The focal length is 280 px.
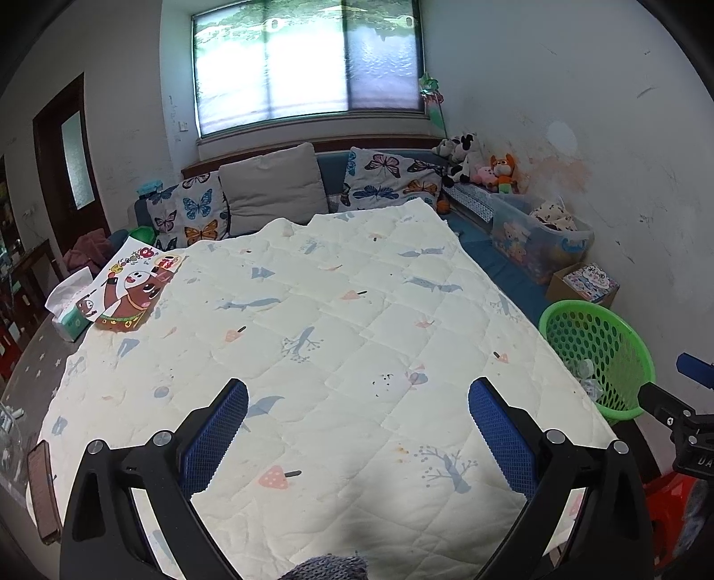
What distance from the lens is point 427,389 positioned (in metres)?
0.268

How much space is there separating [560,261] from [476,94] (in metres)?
1.259

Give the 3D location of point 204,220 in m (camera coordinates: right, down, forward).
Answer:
(-0.912, -0.498, 1.414)

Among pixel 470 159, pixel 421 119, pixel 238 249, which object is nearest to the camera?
pixel 238 249

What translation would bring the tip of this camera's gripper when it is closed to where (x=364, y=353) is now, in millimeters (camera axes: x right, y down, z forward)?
(10, 22, 183)

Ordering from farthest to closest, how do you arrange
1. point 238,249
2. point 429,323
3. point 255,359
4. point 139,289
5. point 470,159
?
point 470,159, point 238,249, point 139,289, point 429,323, point 255,359

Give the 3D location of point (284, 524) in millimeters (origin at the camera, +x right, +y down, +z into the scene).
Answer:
(-58, 178, 163)

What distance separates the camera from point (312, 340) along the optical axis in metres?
0.333

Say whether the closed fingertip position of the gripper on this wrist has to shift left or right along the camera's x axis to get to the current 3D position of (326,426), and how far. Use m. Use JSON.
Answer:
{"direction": "left", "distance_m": 0.028}

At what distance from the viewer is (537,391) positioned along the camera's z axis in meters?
0.246

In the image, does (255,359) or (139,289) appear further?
(139,289)

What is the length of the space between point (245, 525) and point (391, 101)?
271.5cm

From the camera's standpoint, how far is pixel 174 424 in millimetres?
233

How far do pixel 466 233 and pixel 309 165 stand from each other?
959 mm

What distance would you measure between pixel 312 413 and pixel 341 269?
0.880 feet

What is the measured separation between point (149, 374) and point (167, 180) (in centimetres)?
188.5

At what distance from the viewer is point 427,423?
236 millimetres

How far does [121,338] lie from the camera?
0.344m

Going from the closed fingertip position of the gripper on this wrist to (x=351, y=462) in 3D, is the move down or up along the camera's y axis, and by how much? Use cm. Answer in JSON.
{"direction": "down", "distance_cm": 10.2}

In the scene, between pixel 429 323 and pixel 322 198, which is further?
pixel 322 198

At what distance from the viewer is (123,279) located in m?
0.424

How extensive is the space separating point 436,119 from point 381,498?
2.206 metres

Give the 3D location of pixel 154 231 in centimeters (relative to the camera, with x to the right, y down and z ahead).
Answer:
(-135.2, -48.5, 142.7)

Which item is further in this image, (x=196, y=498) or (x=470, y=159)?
(x=470, y=159)

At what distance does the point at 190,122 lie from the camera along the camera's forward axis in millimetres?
1620

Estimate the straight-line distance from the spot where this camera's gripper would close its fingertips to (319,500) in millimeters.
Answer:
139

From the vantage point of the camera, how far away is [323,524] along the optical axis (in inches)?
6.48
